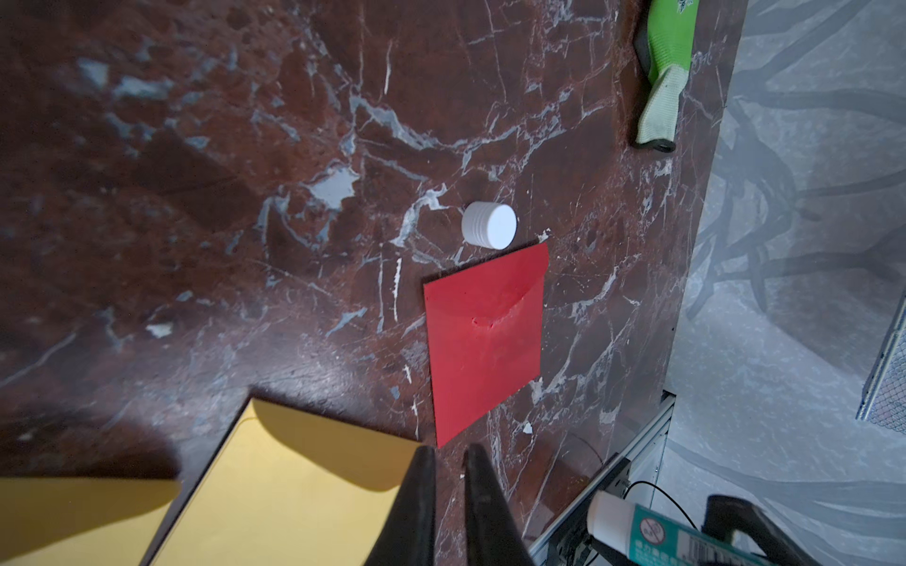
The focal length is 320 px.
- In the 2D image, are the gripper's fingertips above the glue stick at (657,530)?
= yes
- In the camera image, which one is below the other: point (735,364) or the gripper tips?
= the gripper tips
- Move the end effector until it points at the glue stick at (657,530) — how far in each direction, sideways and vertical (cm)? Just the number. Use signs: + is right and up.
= +9.6, -7.6
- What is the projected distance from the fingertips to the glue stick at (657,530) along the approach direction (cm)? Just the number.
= 2.0
